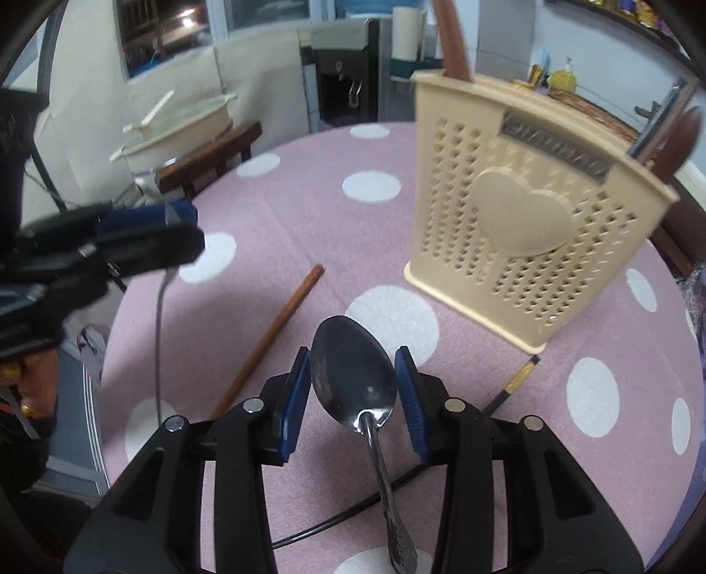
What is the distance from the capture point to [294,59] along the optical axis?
705 millimetres

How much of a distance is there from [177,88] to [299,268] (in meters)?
0.870

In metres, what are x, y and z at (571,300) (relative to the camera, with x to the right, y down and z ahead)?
(0.128, 0.008, 0.121)

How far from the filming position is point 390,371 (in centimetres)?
11.7

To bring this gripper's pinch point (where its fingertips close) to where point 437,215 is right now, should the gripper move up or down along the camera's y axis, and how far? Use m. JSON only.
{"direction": "up", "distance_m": 0.079}

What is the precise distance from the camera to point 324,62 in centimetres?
68.9

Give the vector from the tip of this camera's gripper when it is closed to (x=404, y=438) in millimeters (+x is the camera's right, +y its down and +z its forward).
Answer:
(30, 56, 15)

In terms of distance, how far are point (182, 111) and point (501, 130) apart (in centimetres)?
77.3

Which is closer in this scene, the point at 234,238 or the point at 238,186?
the point at 234,238

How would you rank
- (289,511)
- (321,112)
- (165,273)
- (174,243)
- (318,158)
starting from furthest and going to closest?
(321,112)
(318,158)
(165,273)
(289,511)
(174,243)

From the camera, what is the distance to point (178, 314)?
206 millimetres

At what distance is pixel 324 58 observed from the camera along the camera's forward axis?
673 mm

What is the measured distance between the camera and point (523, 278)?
14.0 centimetres

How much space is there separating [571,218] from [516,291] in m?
0.066

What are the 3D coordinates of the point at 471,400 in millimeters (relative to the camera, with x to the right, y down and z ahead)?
(78, 76, 155)

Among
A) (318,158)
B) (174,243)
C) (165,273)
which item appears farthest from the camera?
(318,158)

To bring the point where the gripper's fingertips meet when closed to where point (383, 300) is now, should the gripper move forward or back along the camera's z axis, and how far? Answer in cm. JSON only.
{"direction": "forward", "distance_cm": 7.8}

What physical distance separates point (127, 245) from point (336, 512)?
16.8cm

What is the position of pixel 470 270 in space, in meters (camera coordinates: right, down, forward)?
(0.077, -0.010, 0.168)

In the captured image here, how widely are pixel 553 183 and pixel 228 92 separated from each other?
97.6 cm

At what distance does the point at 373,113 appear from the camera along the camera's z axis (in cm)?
70.8

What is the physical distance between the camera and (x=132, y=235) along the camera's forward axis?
0.243ft

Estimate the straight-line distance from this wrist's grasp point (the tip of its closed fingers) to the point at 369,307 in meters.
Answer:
0.078

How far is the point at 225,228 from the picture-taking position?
27.5 centimetres

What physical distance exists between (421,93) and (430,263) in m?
0.118

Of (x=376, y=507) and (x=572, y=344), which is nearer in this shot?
(x=376, y=507)
